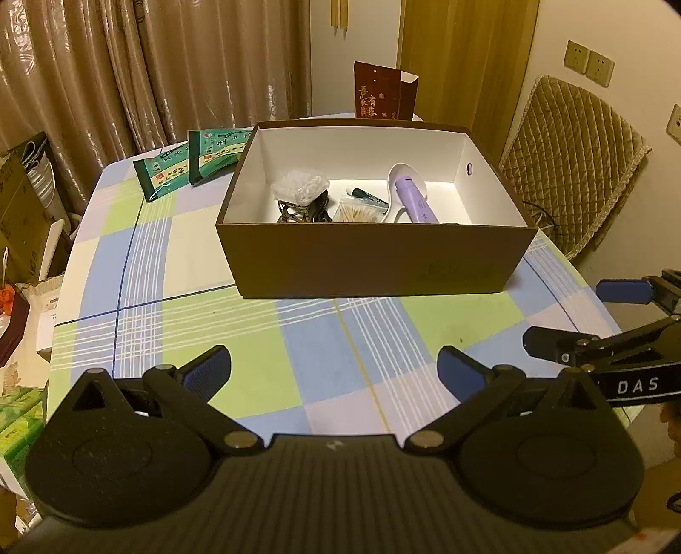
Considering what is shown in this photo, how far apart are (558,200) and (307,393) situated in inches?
35.45

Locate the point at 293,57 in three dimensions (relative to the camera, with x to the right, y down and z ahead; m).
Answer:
(-0.203, -1.014, 1.253)

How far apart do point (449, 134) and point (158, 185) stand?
520 mm

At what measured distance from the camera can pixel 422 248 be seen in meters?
0.313

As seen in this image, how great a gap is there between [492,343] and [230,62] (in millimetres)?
1483

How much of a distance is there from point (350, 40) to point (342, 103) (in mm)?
271

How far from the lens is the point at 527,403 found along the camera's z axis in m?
0.076

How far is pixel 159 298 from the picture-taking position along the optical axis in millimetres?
371

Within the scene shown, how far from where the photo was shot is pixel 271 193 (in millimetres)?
507

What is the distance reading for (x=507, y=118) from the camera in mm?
906

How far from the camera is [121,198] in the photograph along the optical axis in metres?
0.508

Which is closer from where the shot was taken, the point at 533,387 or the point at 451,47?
the point at 533,387

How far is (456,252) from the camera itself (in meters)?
0.319

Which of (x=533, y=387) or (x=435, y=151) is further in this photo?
(x=435, y=151)

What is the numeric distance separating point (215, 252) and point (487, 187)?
398mm

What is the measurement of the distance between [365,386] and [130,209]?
498 millimetres

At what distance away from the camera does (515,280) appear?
15.67 inches

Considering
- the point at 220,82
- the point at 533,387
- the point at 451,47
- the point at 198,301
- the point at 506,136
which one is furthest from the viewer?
the point at 220,82

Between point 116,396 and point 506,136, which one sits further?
point 506,136

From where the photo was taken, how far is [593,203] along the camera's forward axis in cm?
64.4

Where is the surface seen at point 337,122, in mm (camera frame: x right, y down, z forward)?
(2, -226, 445)

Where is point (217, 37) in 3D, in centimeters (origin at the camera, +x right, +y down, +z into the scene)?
(-52.6, -103.3, 104.7)

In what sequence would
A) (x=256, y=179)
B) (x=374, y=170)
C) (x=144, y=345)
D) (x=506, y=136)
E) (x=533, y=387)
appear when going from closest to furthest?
1. (x=533, y=387)
2. (x=144, y=345)
3. (x=256, y=179)
4. (x=374, y=170)
5. (x=506, y=136)
